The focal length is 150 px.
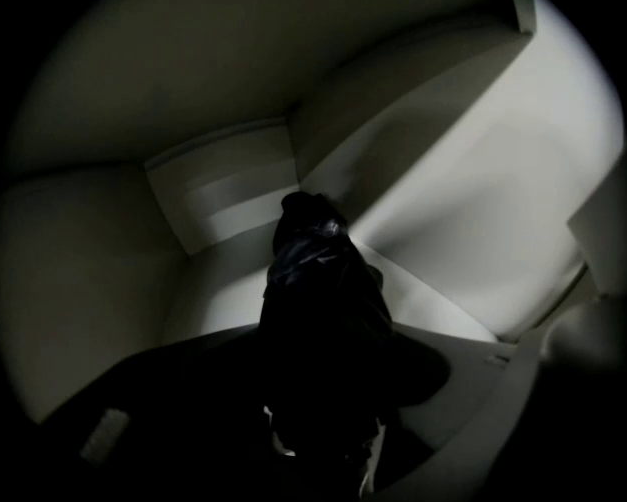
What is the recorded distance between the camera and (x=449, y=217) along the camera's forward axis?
8.0cm

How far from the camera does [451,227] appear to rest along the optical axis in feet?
0.265

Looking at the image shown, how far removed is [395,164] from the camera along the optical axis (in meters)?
0.101

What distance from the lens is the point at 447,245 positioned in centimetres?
8.8

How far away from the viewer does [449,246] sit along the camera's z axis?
0.284 feet

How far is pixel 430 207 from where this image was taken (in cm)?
9.0

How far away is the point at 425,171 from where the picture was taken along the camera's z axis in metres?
0.083

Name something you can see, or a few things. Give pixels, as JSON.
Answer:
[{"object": "dark folded umbrella", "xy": [318, 280]}]

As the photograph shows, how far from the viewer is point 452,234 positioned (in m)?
0.081
